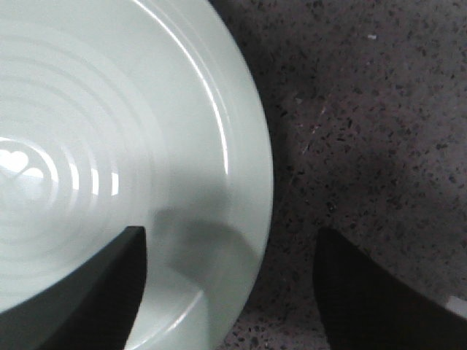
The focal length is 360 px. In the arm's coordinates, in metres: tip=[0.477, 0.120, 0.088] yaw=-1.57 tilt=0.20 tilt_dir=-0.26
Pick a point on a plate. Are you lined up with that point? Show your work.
Plate: at (133, 124)
Spot straight below the gripper: (228, 232)
Gap right in the image ≈ -0.037 m
Gap up in the image ≈ 0.040 m
Image right, in the arm's axes = (cos(yaw), sin(yaw)) = (cos(-1.57), sin(-1.57)) = (0.001, -1.000)
Image up, in the arm's axes = (-sin(yaw), cos(yaw)) = (1.000, 0.001)
Move = gap right × image right + gap up × image up = -0.037 × (0.001, -1.000) + 0.040 × (1.000, 0.001) = (0.040, 0.037) m
Target = tip + move = (0.477, 0.120) + (0.040, 0.037) = (0.517, 0.157) m
Distance to move = √(0.040² + 0.037²) = 0.054 m
Lined up (within 0.02 m)? 0.054 ≥ 0.02, so no
